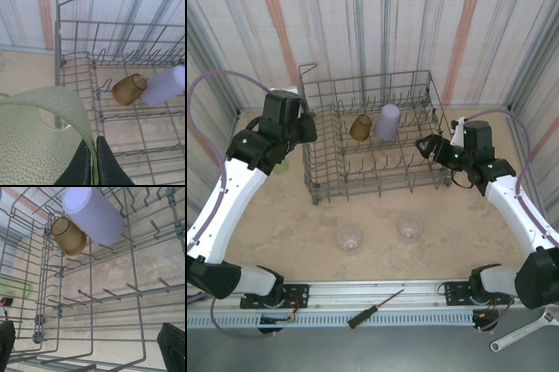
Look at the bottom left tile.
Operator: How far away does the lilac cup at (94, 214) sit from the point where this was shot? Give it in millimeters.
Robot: ~258 mm
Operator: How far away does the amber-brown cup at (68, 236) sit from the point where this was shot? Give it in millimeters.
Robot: ~342 mm
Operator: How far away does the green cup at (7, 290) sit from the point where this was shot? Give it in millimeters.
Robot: ~431 mm
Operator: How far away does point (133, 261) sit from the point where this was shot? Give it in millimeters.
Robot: ~307 mm
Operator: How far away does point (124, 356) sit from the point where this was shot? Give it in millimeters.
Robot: ~304 mm
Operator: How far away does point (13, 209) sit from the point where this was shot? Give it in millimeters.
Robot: ~616 mm
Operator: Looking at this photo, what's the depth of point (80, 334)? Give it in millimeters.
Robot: ~382 mm
